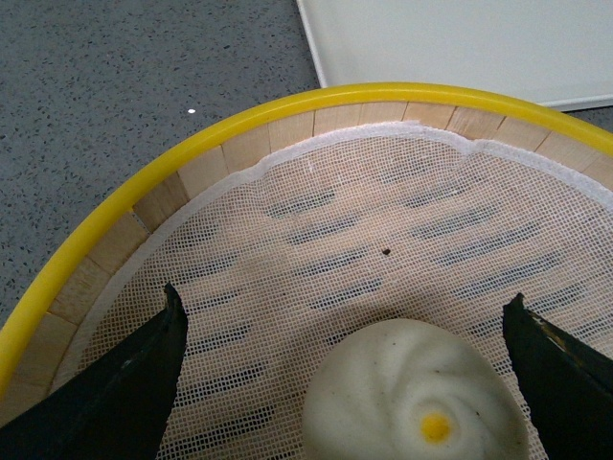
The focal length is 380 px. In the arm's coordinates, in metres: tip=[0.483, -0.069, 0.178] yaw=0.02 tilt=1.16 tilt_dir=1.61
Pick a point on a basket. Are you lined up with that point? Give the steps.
Basket: at (41, 333)
Spot straight below the gripper: (336, 333)
Gap right in the image ≈ -0.075 m
Gap up in the image ≈ -0.007 m
Image right, in the arm's axes = (cos(yaw), sin(yaw)) = (cos(0.02), sin(0.02)) = (1.000, 0.020)
Image up, in the arm's axes = (-sin(yaw), cos(yaw)) = (-0.020, 1.000)
Move = gap right × image right + gap up × image up = -0.075 × (1.000, 0.020) + (-0.007) × (-0.020, 1.000) = (-0.075, -0.009) m
Target = tip + move = (0.483, -0.069) + (-0.075, -0.009) = (0.408, -0.078) m
Distance to move = √((-0.075)² + (-0.009)²) = 0.076 m
Lined up (within 0.02 m)? 0.076 ≥ 0.02, so no
